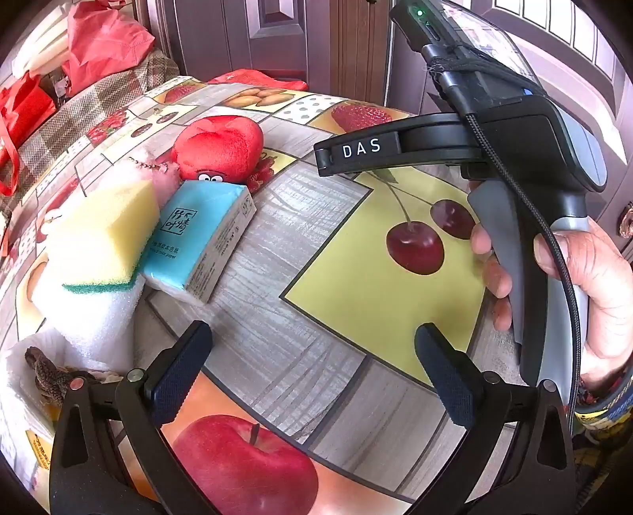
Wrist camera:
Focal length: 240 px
Operator: Judge whether the surface at <328, 112> lies more than 0.49 m away from the camera.
Robot: no
Operator: Identify whichever of the green underside near <105, 288> and the red plush toy near <220, 148> lies farther from the camera. Use a full sentence.
Robot: Between the green underside near <105, 288> and the red plush toy near <220, 148>, the object deeper in the scene is the red plush toy.
Operator: Give me the range from the camera to the surface at <415, 356>. (in m) Use a full sentence.
Robot: By my estimate, the surface at <415, 356> is 0.106 m from the camera.
Operator: What's the z-distance of the fruit-print tablecloth near <316, 245> from the camera, in m? Use a full sentence.
Robot: From the viewpoint of this photo, the fruit-print tablecloth near <316, 245> is 0.146 m away.
Operator: How far apart, point to point, are the blue tissue pack near <205, 241> and the surface at <415, 356>, in m? Use a full sentence.
Robot: As the crow flies, the blue tissue pack near <205, 241> to the surface at <415, 356> is 0.120 m.
Operator: Distance from camera: which is greater, the surface at <302, 315> or the surface at <234, 151>? Use a full sentence.
Robot: Between the surface at <302, 315> and the surface at <234, 151>, the one lying at greater depth is the surface at <234, 151>.
